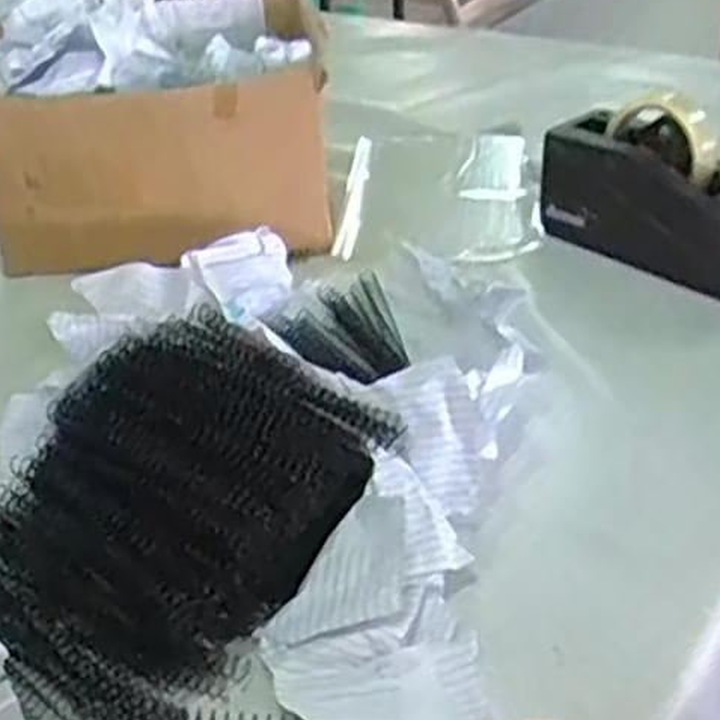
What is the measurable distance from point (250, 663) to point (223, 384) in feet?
0.520

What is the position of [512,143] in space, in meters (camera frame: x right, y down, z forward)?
(0.145, -0.205, 0.945)

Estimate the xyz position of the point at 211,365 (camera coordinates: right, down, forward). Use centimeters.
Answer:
(-8.6, 0.3, 56.8)

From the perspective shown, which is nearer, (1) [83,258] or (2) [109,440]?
(2) [109,440]

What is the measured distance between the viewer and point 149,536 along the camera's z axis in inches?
19.42

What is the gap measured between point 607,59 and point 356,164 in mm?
429

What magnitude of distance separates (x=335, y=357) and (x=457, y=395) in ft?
0.570

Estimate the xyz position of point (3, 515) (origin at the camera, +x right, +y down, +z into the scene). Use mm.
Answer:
(-196, 86, 531)

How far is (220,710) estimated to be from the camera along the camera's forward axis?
1.485 ft

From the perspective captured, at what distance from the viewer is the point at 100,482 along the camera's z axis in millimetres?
519

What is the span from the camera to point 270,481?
49.3cm

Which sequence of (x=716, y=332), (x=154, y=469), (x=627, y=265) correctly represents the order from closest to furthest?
(x=154, y=469), (x=716, y=332), (x=627, y=265)

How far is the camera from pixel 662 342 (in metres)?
0.711

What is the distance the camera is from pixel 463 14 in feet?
5.280

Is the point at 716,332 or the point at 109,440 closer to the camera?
the point at 109,440

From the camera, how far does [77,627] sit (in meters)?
0.480

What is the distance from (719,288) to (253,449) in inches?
16.10

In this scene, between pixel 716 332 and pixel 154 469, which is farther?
pixel 716 332

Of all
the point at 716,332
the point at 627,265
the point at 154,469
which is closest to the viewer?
the point at 154,469

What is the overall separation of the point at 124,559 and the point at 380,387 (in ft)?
0.555

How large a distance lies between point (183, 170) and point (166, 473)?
0.318 metres

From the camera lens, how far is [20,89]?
2.498 ft

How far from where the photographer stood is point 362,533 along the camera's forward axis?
50.3 cm
